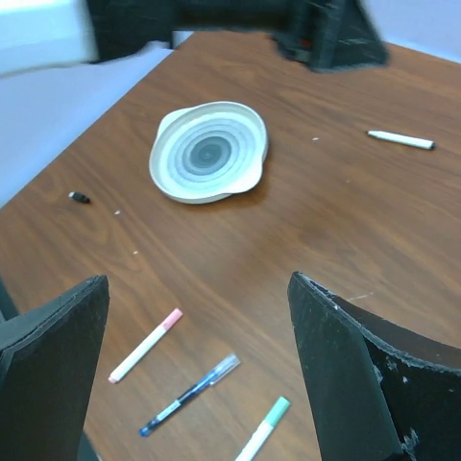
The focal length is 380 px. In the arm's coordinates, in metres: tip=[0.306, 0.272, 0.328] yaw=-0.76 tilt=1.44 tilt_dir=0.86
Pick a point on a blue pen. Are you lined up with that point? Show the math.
Blue pen: pixel (213, 376)
Going straight down, the gripper lands at: (298, 399)
Offset right in the picture ≈ -0.091 m
Offset up in the picture ≈ 0.028 m
Picture right, in the arm's axes = (cos(yaw), sin(yaw)) = (cos(-0.76), sin(-0.76)) = (0.725, -0.689)
Picture up, in the arm's axes = (-sin(yaw), cos(yaw)) = (0.689, 0.725)
Move = offset right · picture right + offset up · picture up = -0.091 · (0.725, -0.689) + 0.028 · (0.689, 0.725) = (-0.047, 0.083) m
Target = tip + move = (0.306, 0.272) + (-0.047, 0.083) = (0.259, 0.355) m
Distance to move = √((-0.047)² + 0.083²) = 0.095 m
Lined up (within 0.02 m)? 0.095 ≥ 0.02, so no
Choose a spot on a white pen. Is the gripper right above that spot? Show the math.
White pen: pixel (133, 357)
Going straight down, the gripper lands at: (298, 399)
Offset right in the picture ≈ -0.195 m
Offset up in the picture ≈ 0.059 m
Picture right, in the arm's axes = (cos(yaw), sin(yaw)) = (cos(-0.76), sin(-0.76)) = (0.725, -0.689)
Picture up, in the arm's axes = (-sin(yaw), cos(yaw)) = (0.689, 0.725)
Move = offset right · picture right + offset up · picture up = -0.195 · (0.725, -0.689) + 0.059 · (0.689, 0.725) = (-0.101, 0.177) m
Target = tip + move = (0.306, 0.272) + (-0.101, 0.177) = (0.205, 0.449) m
Distance to move = √((-0.101)² + 0.177²) = 0.204 m
Lined up (within 0.02 m)? 0.204 ≥ 0.02, so no
